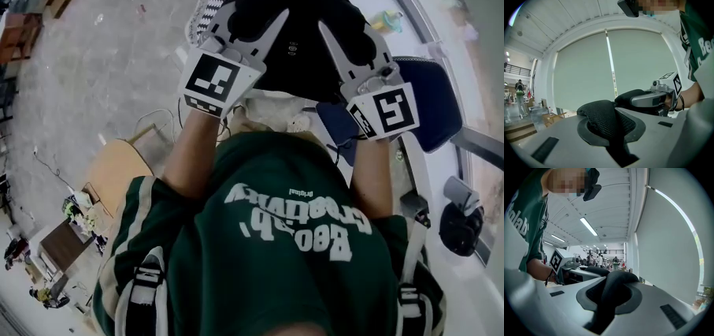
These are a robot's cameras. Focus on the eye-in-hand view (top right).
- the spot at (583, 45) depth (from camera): 110 cm
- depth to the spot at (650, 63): 82 cm
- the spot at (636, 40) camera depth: 90 cm
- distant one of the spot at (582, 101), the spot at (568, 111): The spot at (568, 111)
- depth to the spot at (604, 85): 93 cm
